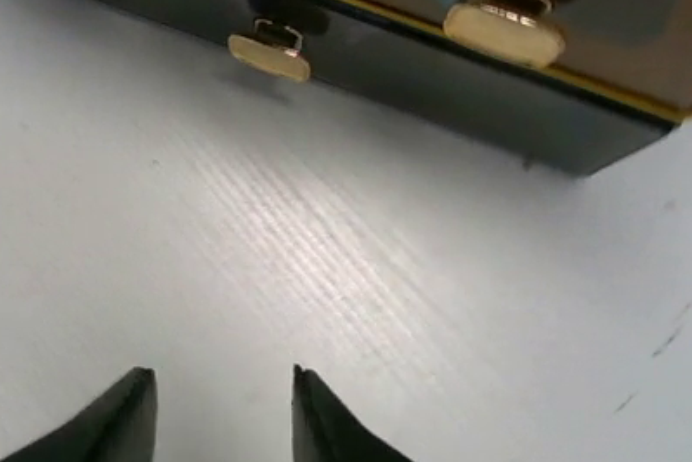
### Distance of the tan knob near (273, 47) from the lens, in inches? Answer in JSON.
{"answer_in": 11.6}

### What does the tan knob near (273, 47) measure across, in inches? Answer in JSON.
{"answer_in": 0.9}

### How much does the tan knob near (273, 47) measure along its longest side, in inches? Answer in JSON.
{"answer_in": 1.4}

